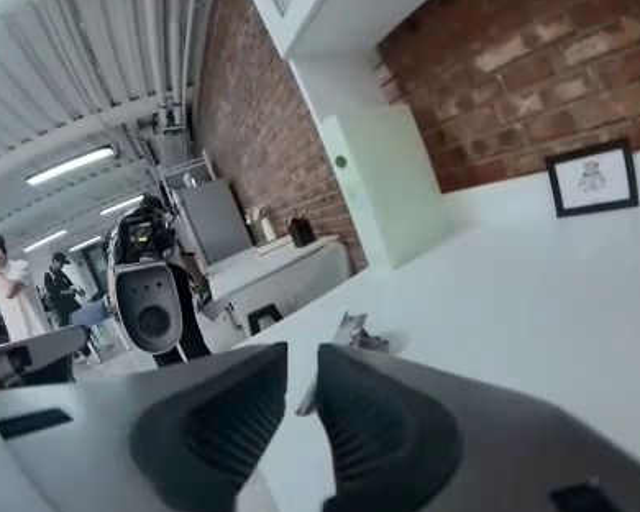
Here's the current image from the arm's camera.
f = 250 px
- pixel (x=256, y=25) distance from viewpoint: 914mm
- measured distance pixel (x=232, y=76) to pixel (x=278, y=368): 1901mm
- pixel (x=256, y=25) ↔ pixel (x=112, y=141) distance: 2940mm
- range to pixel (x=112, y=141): 2449mm
